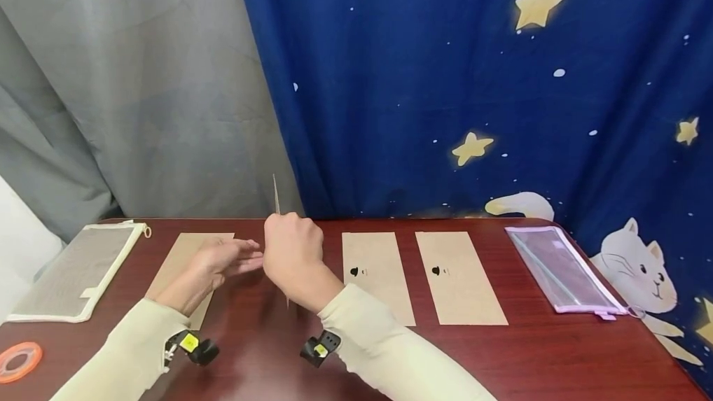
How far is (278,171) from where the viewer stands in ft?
1.983

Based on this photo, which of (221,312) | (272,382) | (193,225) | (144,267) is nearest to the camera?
(272,382)

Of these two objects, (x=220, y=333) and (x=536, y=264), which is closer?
(x=220, y=333)

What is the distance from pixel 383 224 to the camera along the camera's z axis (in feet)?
2.346

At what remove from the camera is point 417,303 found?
0.564 m

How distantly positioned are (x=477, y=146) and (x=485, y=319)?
1.054 feet

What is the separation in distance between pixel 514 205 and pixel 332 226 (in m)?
0.395

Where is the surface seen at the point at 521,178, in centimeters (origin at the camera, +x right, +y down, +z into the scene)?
(32.9, -5.1, 67.2)

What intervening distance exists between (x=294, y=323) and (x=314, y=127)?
1.130 feet

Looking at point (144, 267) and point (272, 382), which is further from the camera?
point (144, 267)

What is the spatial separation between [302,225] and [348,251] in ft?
0.862

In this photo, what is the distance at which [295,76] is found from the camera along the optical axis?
0.477m

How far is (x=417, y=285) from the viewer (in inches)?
23.33

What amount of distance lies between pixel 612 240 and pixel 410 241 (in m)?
0.353

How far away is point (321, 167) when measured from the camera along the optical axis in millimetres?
594

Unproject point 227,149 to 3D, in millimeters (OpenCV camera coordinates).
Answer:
(-227, -100, 571)

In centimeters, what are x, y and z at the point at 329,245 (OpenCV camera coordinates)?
(-5.3, 9.7, 65.5)

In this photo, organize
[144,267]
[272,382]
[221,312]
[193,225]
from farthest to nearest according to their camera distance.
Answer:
[193,225], [144,267], [221,312], [272,382]

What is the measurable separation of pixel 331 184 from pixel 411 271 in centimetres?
23.1

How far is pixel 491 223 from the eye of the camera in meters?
0.740

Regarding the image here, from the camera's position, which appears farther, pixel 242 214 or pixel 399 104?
pixel 242 214

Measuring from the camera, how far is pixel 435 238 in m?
0.686

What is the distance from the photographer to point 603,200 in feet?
2.049
